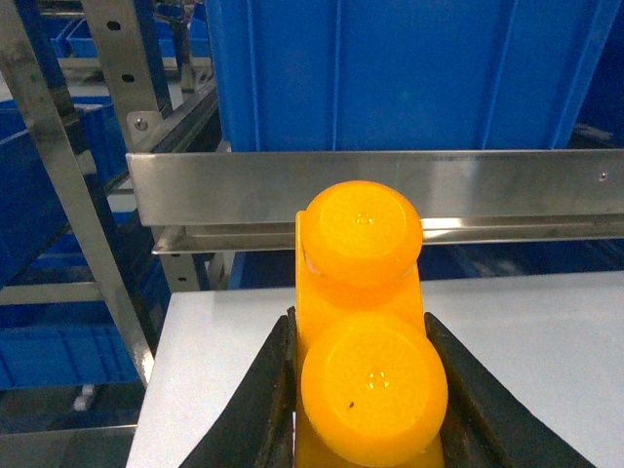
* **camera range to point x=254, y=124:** 0.330 m
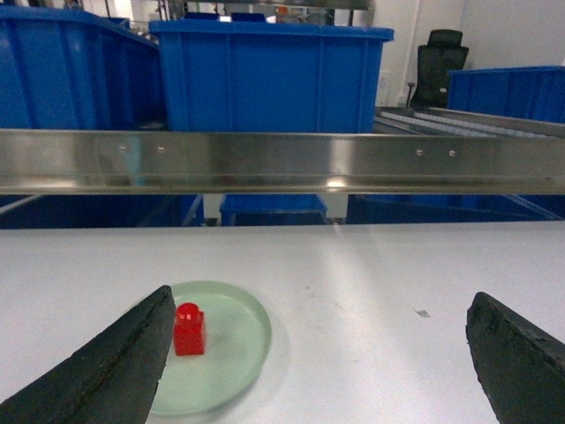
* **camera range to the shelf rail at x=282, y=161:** 0.554 m
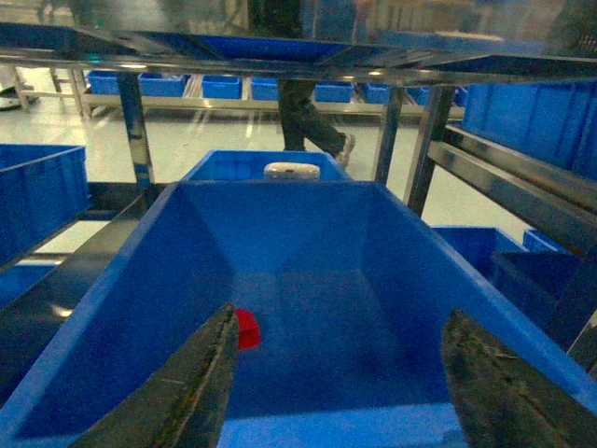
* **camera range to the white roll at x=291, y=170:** 0.879 m
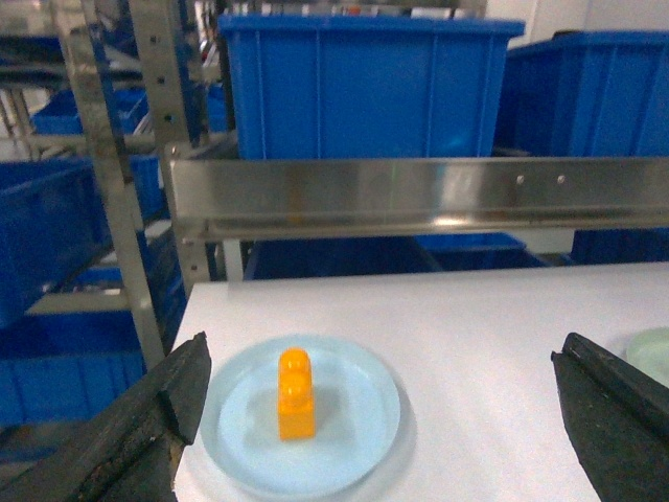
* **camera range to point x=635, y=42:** 0.498 m
